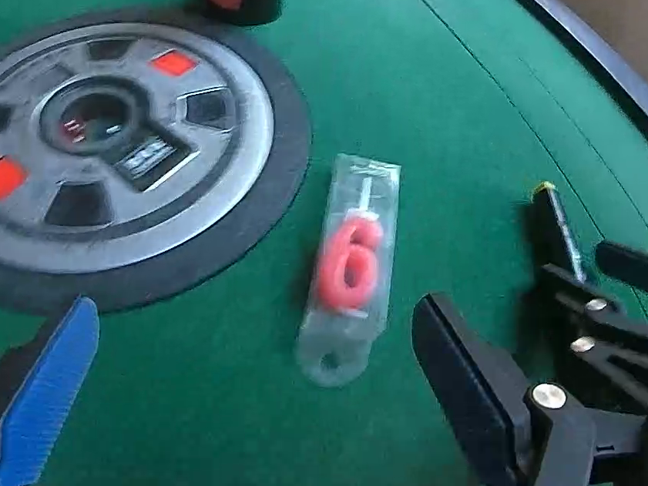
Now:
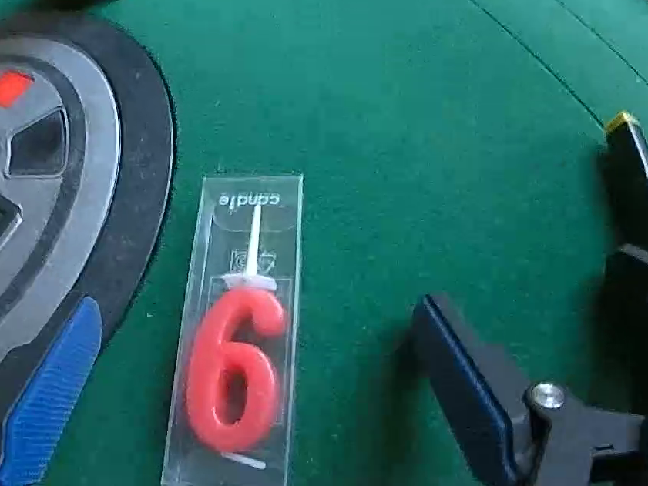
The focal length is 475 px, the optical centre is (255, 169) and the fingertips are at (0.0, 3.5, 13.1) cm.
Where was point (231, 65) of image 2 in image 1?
[345, 95]
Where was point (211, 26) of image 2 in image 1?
[328, 66]
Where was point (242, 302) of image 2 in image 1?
[360, 224]
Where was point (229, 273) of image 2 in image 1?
[355, 209]
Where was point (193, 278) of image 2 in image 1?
[331, 206]
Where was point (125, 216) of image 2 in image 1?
[276, 168]
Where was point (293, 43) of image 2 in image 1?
[384, 92]
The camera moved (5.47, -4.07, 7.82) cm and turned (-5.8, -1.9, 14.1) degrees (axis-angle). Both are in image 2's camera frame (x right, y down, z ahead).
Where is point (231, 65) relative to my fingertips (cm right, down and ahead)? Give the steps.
In image 1: (345, 95)
Lens distortion: small
Without the rotation = (345, 95) rotated by (5.8, 1.9, -14.1) degrees = (336, 22)
Parallax in x = 336 − 231 = 105 px
Pixels from centre = 336 − 255 = 81 px
Depth = (focal length × move right − pixels from centre × move ahead) ÷ parallax = (475 × 5.47 − 81 × 7.82) ÷ 105 = (2598.25 − 633.42) ÷ 105 = 1964.83 ÷ 105 = 18.7 cm
Right of the camera = (x − centre x) × depth ÷ focal length = (231 − 255) × 18.7 ÷ 475 = -0.9 cm
Down from the camera = (y − centre y) × depth ÷ focal length = (65 − 169) × 18.7 ÷ 475 = -4.1 cm
Offset = (right, down, depth) − fingertips = (-0.9, -4.1, 18.7) − (0.0, 3.5, 13.1) = (-0.9, -7.6, 5.6) cm
Is that point where the fingertips would close? no
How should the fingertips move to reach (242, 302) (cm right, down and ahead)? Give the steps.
In image 1: (360, 224)
Lens distortion: small
Without the rotation = (360, 224) rotated by (5.8, 1.9, -14.1) degrees = (380, 147)
Parallax in y = 147 − 302 = -155 px
Pixels from centre = 147 − 169 = -22 px
Depth = (focal length × move down − pixels from centre × move ahead) ÷ parallax = (475 × (-4.07) − (-22) × 7.82) ÷ (-155) = (-1933.25 − (-172.04)) ÷ (-155) = -1761.21 ÷ (-155) = 11.4 cm
Right of the camera = (x − centre x) × depth ÷ focal length = (242 − 255) × 11.4 ÷ 475 = -0.3 cm
Down from the camera = (y − centre y) × depth ÷ focal length = (302 − 169) × 11.4 ÷ 475 = 3.2 cm
Offset = (right, down, depth) − fingertips = (-0.3, 3.2, 11.4) − (0.0, 3.5, 13.1) = (-0.3, -0.3, -1.7) cm
Is that point where the fingertips would close? yes
